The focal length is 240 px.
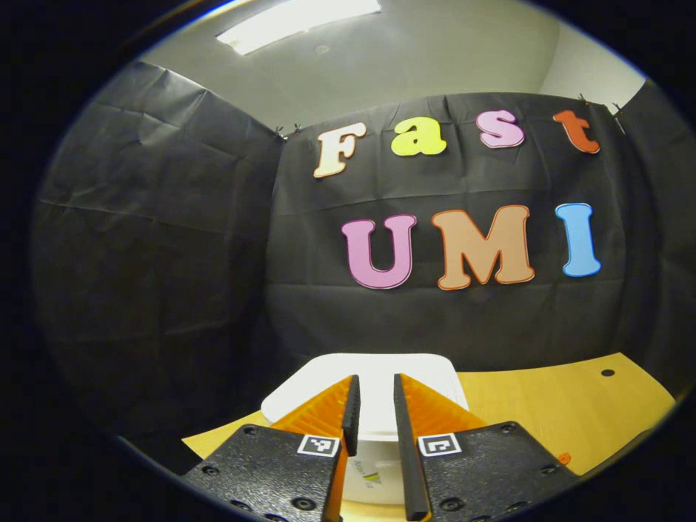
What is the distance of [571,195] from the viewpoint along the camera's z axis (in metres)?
0.487

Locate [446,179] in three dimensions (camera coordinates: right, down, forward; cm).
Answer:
(34.2, -33.4, 73.6)

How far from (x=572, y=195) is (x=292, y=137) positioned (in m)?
1.369

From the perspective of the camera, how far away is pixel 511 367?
582 millimetres

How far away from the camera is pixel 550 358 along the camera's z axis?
50.8cm

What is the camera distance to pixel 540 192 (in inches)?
21.91

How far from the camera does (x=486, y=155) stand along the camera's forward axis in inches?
25.91

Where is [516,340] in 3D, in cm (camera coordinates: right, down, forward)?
(54.7, 30.3, 58.7)

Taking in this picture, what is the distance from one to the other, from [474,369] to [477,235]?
1.749ft

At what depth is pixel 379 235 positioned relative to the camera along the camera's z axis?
2.800 feet

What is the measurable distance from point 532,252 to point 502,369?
471 millimetres

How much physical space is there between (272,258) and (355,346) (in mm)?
599

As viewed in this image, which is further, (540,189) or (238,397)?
(238,397)

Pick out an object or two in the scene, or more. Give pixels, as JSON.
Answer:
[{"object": "white garbage bin", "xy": [363, 373]}]

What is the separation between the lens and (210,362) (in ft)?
2.243

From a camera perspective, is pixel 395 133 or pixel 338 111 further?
pixel 338 111

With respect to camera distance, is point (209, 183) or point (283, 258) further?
point (283, 258)

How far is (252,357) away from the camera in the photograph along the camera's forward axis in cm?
90.4
